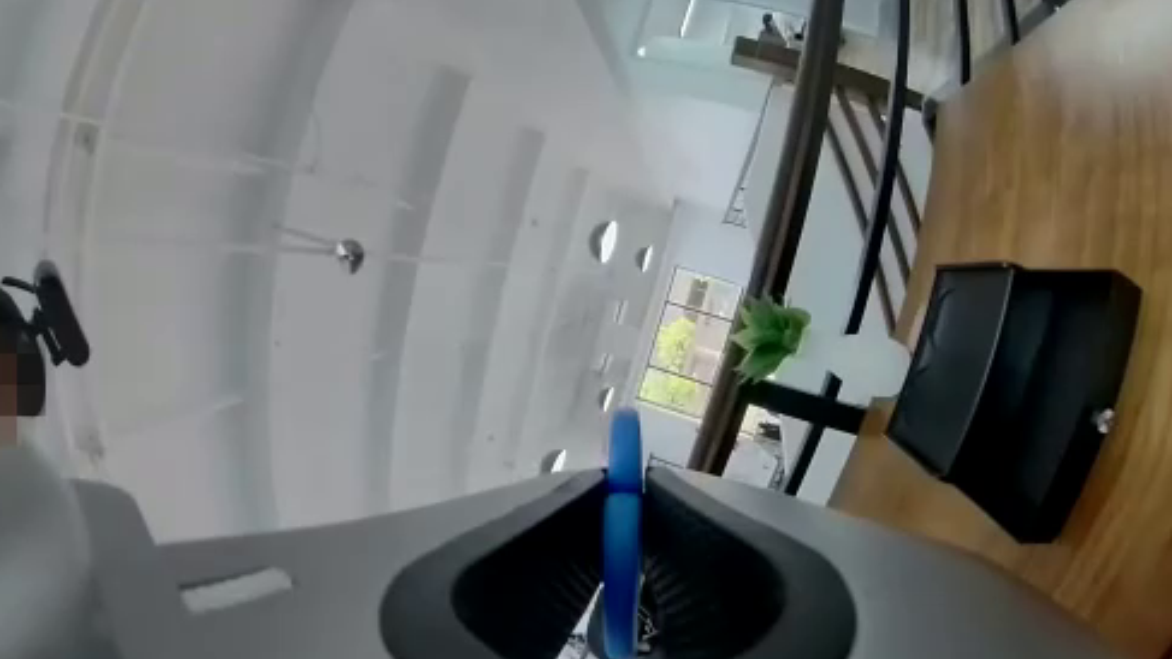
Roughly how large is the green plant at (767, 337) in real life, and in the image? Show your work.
Physical size: about 13.3 cm
Edge pixels: (753, 380), (779, 303)
Apparent size = sqrt((779 - 753)^2 + (380 - 303)^2) = 81 px
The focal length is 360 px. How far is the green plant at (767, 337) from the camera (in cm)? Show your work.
Depth = focal length * physical size / apparent size = 360 * 13.3 / 81 = 59.1 cm
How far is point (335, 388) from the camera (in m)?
2.715
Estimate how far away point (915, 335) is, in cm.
54.3
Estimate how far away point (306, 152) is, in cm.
183.7
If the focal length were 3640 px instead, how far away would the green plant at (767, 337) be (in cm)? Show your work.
Depth = focal length * physical size / apparent size = 3640 * 13.3 / 81 = 597.7 cm
